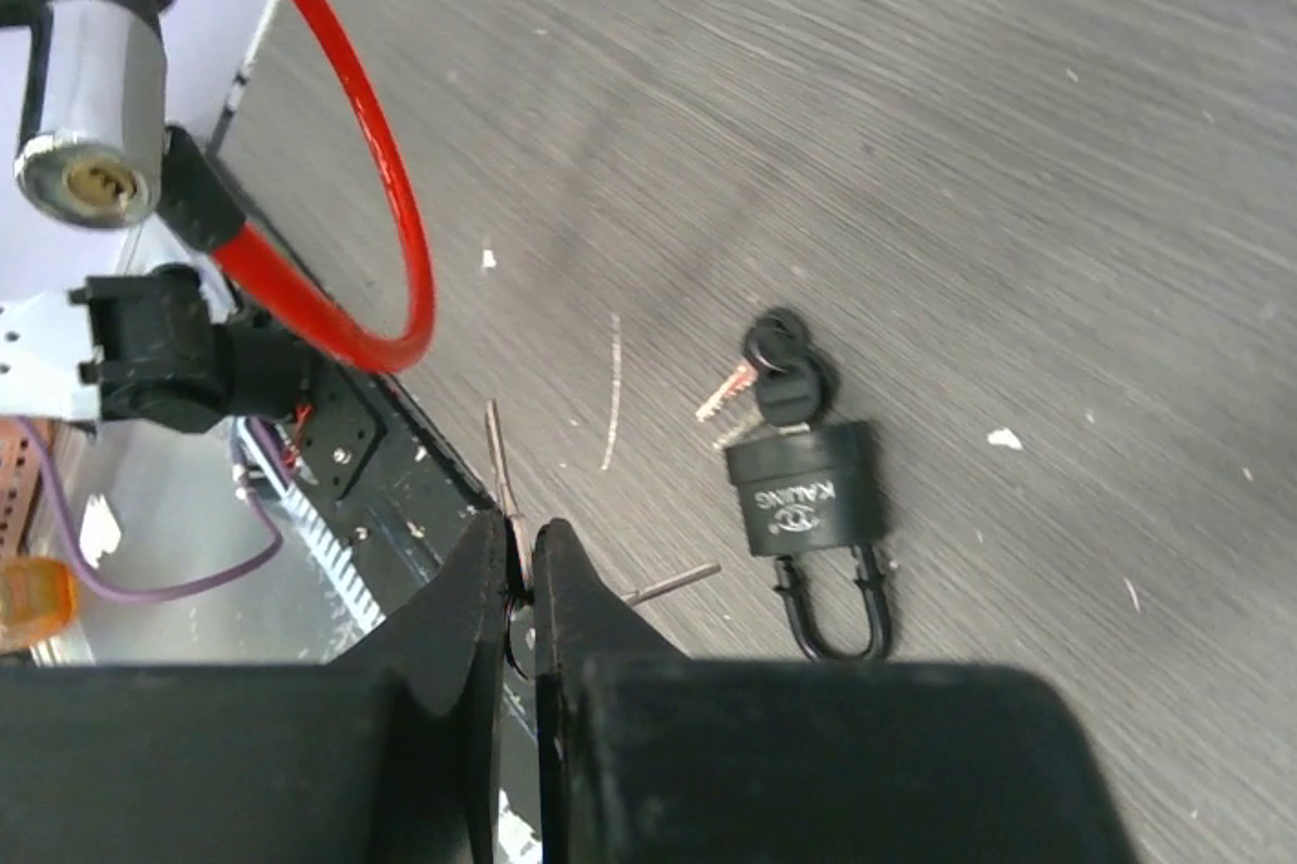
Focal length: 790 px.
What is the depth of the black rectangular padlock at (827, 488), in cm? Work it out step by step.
Actual size ≈ 5.3 cm
Endpoints: (740, 503), (875, 480)
Size in pixels = √((875 − 740)² + (503 − 480)²) = 137 px
Depth = focal length × actual size ÷ size in pixels = 790 × 5.3 ÷ 137 = 30.6 cm
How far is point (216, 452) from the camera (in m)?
0.634
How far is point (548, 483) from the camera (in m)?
0.424
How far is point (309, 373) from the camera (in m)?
0.538
